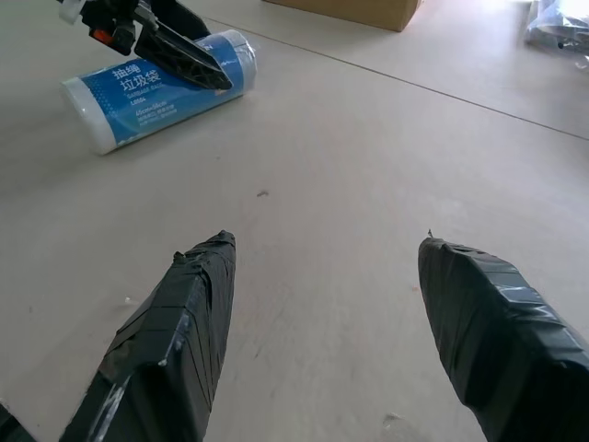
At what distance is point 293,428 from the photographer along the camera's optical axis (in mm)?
152

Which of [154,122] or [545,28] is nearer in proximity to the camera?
[154,122]

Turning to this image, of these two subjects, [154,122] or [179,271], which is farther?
[154,122]

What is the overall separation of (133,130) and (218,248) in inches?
8.59

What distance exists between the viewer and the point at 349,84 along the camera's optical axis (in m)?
0.35

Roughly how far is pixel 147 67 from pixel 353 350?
9.37 inches

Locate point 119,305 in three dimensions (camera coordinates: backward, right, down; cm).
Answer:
(-19.2, -9.1, 4.5)

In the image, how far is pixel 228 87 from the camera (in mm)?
294

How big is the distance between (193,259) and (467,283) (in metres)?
0.06

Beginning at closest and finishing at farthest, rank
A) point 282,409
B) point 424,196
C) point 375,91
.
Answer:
point 282,409 < point 424,196 < point 375,91

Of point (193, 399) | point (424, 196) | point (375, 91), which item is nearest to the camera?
point (193, 399)

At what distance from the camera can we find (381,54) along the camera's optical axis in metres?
0.39

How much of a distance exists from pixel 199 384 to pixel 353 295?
5.51 inches

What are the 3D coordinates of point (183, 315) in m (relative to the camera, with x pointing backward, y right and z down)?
(-0.064, -0.019, 0.017)

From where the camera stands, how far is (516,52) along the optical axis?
39.7cm

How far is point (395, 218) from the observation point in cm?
23.5

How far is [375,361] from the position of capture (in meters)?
0.17

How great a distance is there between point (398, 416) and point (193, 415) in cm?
12.3

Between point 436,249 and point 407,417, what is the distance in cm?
10.2

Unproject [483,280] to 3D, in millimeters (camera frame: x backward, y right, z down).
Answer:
(-71, 38, 12)

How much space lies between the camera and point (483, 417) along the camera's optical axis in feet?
0.22

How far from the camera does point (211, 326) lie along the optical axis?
7.5 cm

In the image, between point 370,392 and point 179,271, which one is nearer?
point 179,271
